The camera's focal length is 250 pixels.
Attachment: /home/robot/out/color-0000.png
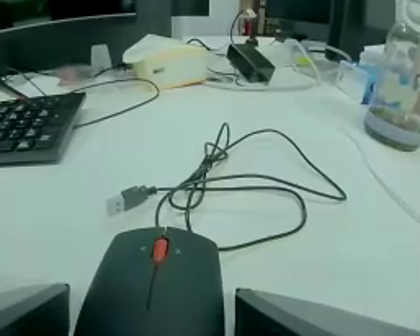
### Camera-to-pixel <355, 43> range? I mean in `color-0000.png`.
The range from the camera to pixel <355, 43> is 54.8 cm.

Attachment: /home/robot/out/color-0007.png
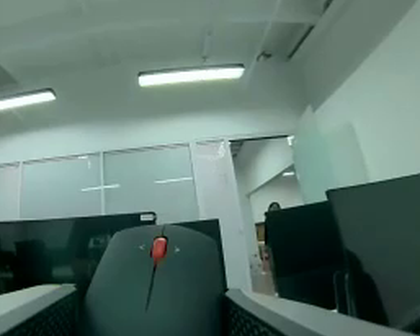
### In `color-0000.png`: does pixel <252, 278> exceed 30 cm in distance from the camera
nope

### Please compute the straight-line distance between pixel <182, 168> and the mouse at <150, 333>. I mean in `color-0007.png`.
In the real scene, pixel <182, 168> and the mouse at <150, 333> are separated by 298.4 cm, point to point.

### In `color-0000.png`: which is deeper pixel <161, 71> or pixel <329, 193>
In terms of distance to the camera, between pixel <161, 71> and pixel <329, 193> the larger belongs to pixel <161, 71>.

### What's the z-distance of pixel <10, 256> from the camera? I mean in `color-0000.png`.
The depth of pixel <10, 256> is 11.6 cm.

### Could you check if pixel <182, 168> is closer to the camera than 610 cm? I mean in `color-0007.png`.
yep

